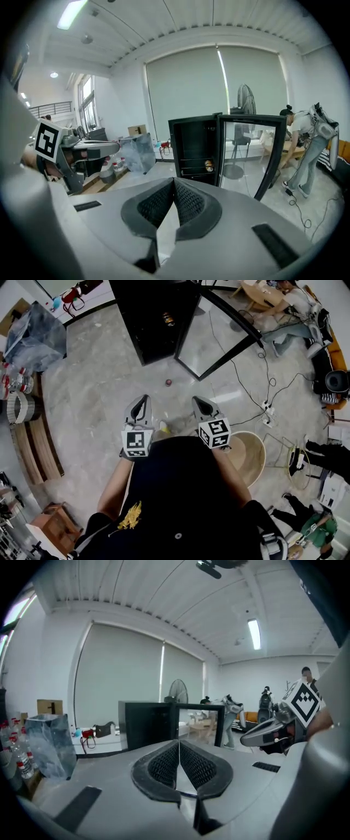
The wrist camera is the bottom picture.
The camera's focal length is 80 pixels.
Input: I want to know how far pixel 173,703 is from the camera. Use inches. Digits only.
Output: 26.0
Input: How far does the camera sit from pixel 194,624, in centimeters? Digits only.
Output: 163.8
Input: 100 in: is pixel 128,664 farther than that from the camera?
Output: no
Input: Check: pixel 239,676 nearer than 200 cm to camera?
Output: no
